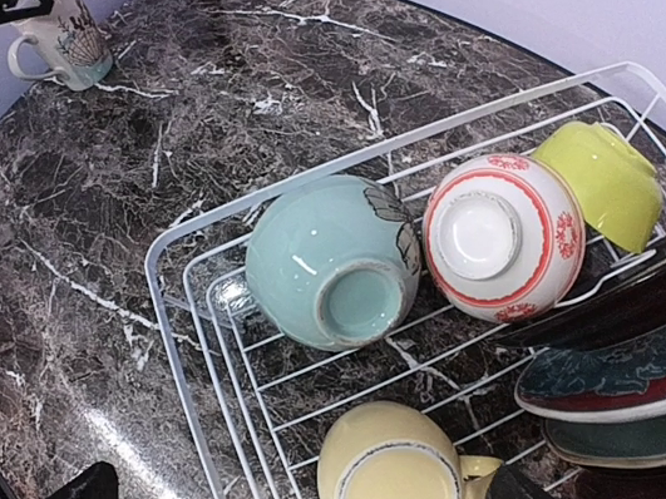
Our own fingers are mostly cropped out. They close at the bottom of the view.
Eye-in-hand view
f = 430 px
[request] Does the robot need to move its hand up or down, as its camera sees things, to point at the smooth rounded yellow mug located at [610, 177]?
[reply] up
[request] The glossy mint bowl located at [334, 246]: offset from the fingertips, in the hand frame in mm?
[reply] 16 to the right, 3 up, 154 forward
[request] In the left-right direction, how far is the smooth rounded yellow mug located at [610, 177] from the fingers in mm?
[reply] 195 to the right
